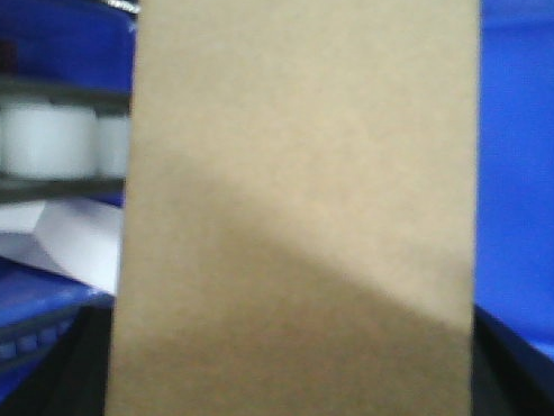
Find the real distance, not the image one, between the point at (375, 317) and the cardboard box at pixel (298, 199). Round it. Answer: ~2 centimeters.
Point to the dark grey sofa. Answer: Not found.
Distance of the point at (461, 241) from the lens? Round it. Answer: ~8 centimeters.
How far is the point at (319, 208) from where the picture was taken? Round it. Answer: ~8 centimeters.
